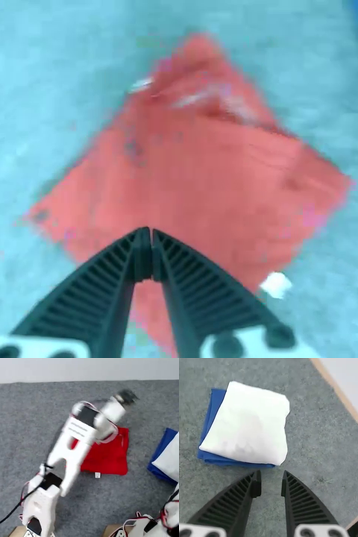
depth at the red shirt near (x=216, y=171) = 218 mm.
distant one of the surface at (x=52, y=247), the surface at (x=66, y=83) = The surface at (x=52, y=247).
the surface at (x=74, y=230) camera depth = 233 mm.
